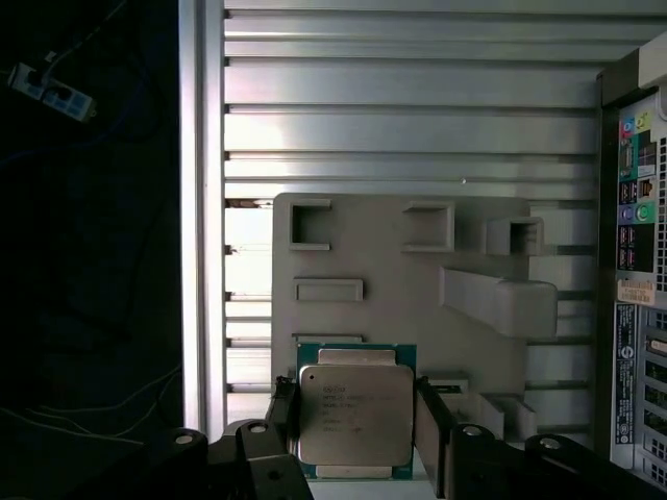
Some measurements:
Range to the cpu at (354, 411)?
15.1 centimetres
Measure how much further back point (163, 118) is relative to point (632, 427).
82.2 centimetres
What distance is point (101, 249) from the camera at?
117.0 centimetres
I want to know how far point (624, 191) is from the camera.
32.8 centimetres
Which one is closer to the lens, point (442, 88) or point (28, 51), in this image?
point (442, 88)
Report the depth value at point (643, 438).
33.6 centimetres
